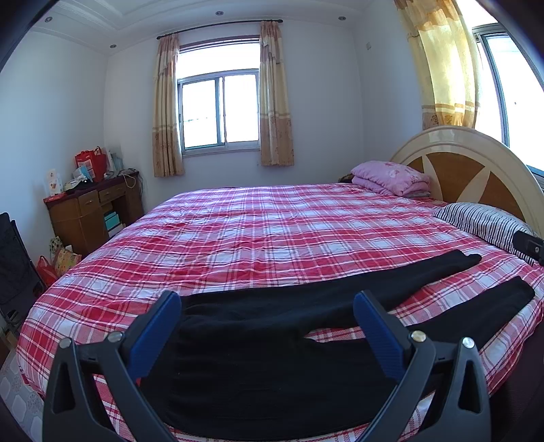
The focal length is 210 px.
[request] Tell me how far into the scene the surface at [257, 157] sits, measured from the camera. Reply in plain English.
[reply] About 2.26 m from the camera.
[request] Point to a bed.
[reply] [258, 238]
